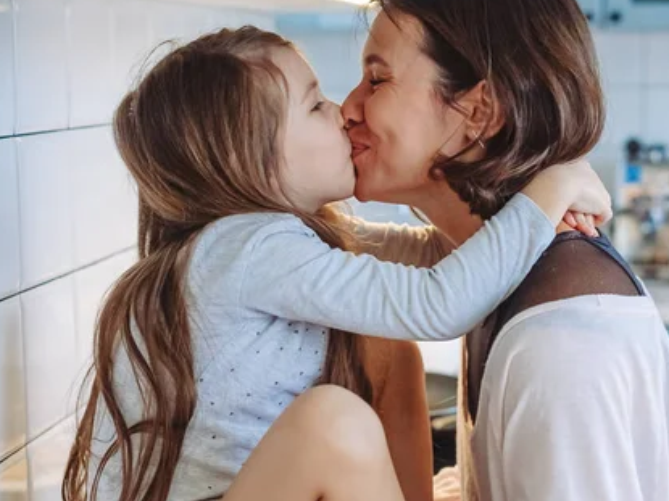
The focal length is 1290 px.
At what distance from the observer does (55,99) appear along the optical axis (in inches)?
55.9

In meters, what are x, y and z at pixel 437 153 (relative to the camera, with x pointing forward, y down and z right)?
(1.39, -0.10, 0.11)

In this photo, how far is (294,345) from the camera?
1.27m

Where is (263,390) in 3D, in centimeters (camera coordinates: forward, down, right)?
(125, 14, -7)

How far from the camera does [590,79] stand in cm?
135

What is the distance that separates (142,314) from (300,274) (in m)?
0.16

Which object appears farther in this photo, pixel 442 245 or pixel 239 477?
pixel 442 245

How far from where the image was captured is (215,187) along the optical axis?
1235 millimetres

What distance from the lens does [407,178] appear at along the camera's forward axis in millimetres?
1400

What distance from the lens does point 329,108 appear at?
1339 mm

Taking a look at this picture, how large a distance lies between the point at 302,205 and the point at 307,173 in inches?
1.7

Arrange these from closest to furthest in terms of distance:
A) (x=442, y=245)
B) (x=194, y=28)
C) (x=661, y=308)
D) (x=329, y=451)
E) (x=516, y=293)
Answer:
(x=329, y=451) → (x=516, y=293) → (x=442, y=245) → (x=194, y=28) → (x=661, y=308)

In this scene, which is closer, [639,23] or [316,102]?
[316,102]

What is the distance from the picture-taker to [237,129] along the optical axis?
123cm

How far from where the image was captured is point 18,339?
132 cm

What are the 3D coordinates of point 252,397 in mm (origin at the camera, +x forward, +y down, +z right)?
(1240, 141, -79)

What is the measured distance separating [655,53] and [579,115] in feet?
7.50

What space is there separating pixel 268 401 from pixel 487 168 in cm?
34

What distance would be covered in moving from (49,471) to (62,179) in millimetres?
321

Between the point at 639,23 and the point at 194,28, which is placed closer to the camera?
the point at 194,28

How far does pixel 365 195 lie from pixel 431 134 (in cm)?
10

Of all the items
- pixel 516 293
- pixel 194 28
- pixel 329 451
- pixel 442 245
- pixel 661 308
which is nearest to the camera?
pixel 329 451

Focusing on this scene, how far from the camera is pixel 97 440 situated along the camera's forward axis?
1.26 meters
